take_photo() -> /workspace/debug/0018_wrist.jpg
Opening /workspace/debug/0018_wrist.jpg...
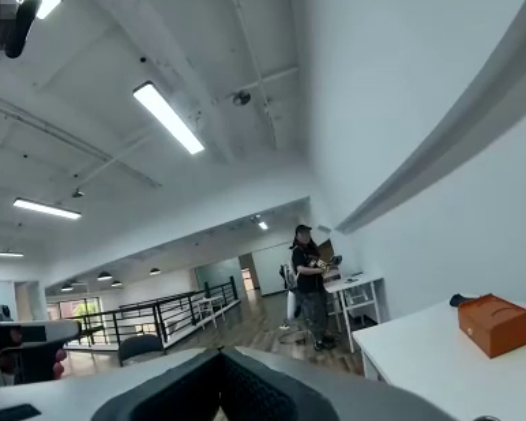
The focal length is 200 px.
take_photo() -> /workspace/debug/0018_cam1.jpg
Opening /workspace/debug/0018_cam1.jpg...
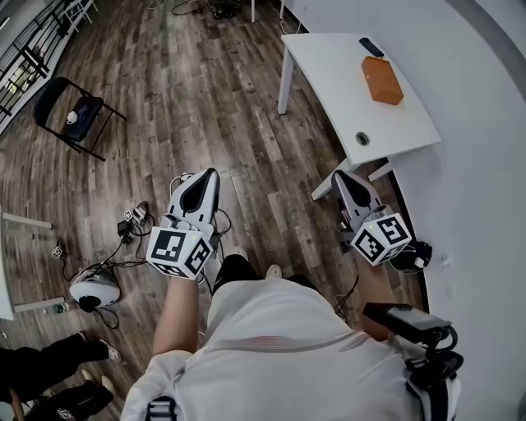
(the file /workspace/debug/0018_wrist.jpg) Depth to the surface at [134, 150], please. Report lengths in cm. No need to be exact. 287 cm
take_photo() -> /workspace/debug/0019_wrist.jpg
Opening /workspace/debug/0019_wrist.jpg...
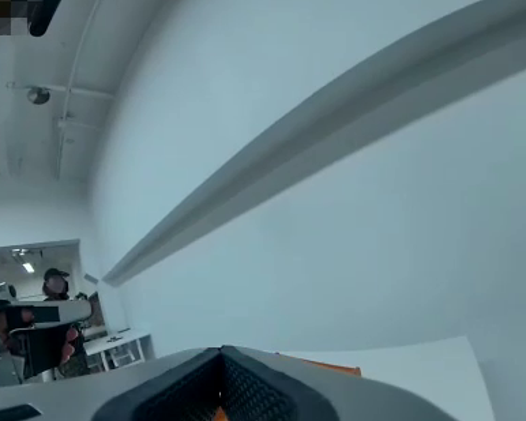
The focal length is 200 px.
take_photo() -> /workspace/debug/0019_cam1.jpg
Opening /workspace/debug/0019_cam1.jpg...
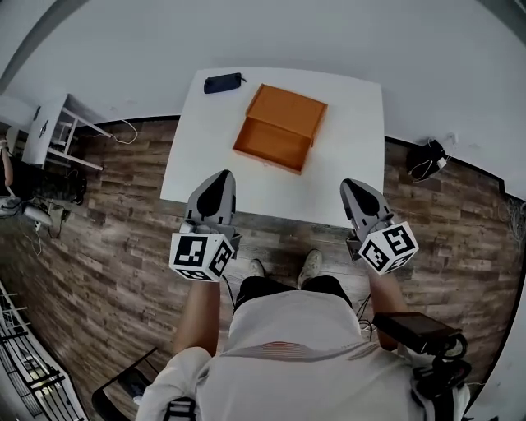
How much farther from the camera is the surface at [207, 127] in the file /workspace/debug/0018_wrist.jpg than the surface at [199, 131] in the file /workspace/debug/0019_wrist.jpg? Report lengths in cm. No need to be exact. 206 cm
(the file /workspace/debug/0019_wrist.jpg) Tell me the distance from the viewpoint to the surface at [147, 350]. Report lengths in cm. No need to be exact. 164 cm
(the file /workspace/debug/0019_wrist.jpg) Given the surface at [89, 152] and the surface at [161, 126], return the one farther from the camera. The surface at [89, 152]
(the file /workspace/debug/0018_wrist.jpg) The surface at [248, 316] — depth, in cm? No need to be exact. 432 cm
